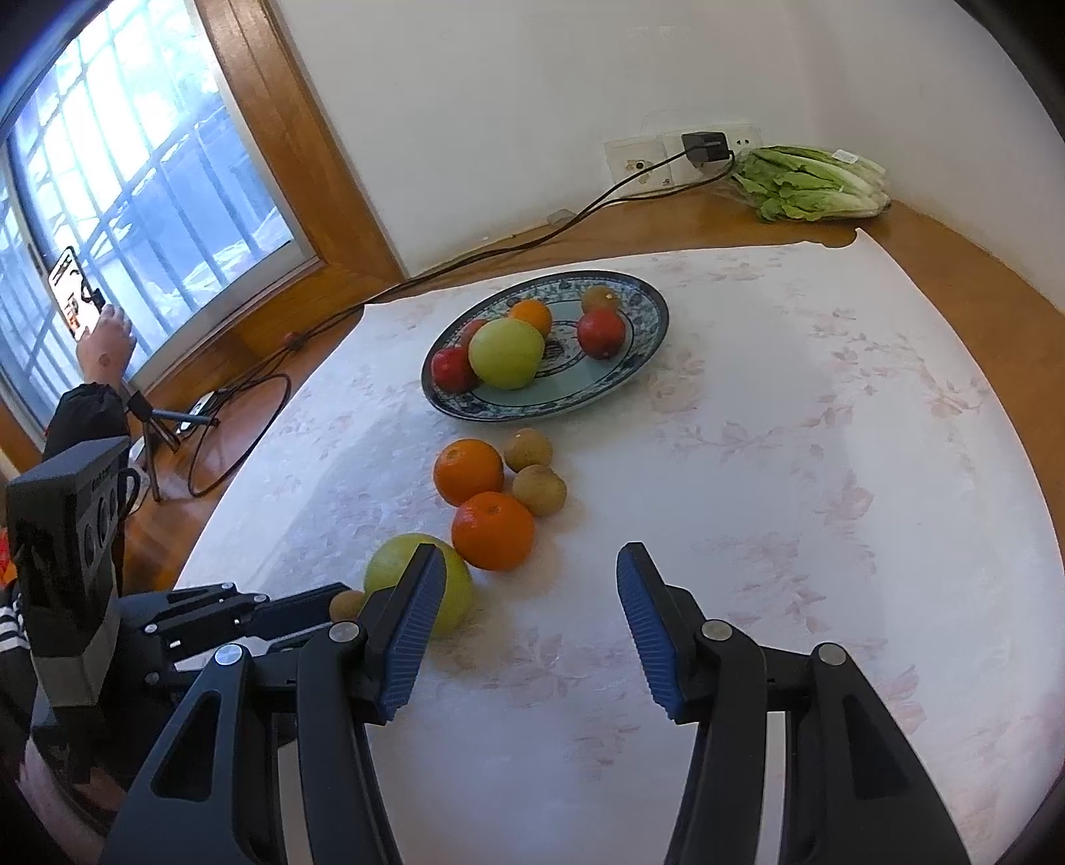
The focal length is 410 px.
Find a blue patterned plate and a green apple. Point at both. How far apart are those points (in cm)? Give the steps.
Blue patterned plate: pixel (571, 380), depth ≈ 25.0 cm
Green apple: pixel (508, 346), depth ≈ 23.7 cm
Difference in the image plane ≈ 4.2 cm
Depth difference = 25.0 - 23.7 = 1.3 cm
Straight-line distance = √(difference in the image plane² + depth difference²) = √(4.2² + 1.3²) = 4.4 cm
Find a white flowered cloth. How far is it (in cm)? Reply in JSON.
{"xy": [815, 460], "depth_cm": 16.3}
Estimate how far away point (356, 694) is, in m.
0.062
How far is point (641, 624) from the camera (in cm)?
9.0
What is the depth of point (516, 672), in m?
0.147
